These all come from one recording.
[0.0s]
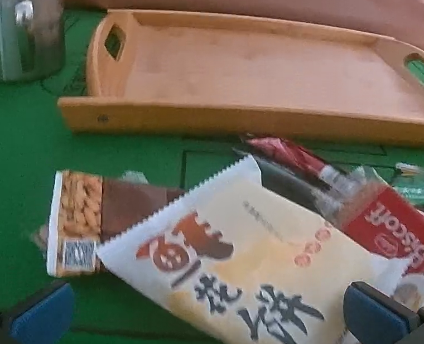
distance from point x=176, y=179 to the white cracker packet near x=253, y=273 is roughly 4.2 inches
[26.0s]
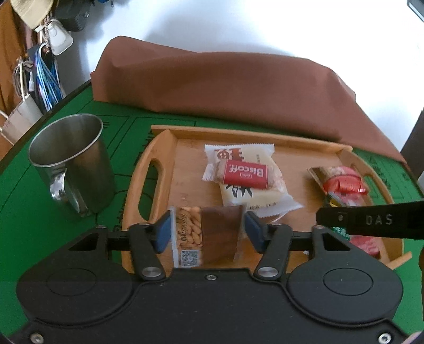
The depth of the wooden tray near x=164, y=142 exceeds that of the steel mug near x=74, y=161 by 4.7 inches.
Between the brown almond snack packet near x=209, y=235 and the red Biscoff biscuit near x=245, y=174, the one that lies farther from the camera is the red Biscoff biscuit.
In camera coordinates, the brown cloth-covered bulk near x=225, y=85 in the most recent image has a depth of 14.6 inches.
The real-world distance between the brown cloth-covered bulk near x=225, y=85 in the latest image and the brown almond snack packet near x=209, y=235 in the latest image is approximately 12.3 inches.
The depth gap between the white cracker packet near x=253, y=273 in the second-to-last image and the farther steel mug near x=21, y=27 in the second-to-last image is 5.5 inches.
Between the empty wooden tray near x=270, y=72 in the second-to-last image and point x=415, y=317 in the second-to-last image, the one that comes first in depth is point x=415, y=317 in the second-to-last image.
